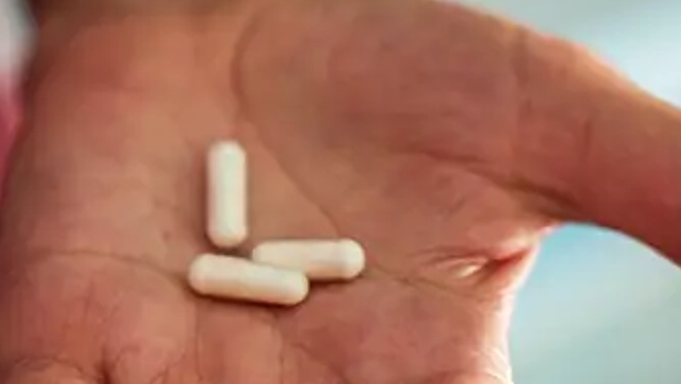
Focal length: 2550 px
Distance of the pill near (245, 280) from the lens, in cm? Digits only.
39.1
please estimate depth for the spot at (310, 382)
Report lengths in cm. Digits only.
38.0
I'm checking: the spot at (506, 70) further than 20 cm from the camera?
yes
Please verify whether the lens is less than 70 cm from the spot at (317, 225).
yes
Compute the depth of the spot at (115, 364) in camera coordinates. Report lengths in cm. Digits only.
37.7
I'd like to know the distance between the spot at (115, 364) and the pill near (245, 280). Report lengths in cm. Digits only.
2.7
